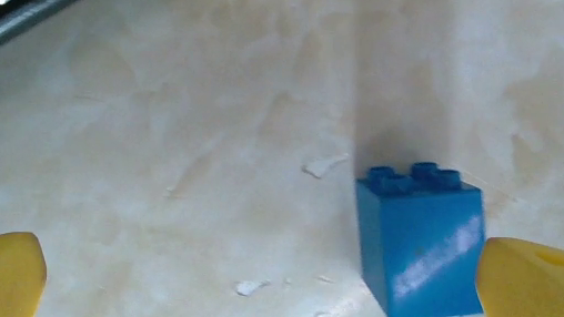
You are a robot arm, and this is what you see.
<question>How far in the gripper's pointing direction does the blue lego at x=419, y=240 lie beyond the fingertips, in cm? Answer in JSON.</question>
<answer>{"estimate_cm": 3.0}</answer>
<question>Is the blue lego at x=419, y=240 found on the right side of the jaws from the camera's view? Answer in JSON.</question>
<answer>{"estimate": true}</answer>
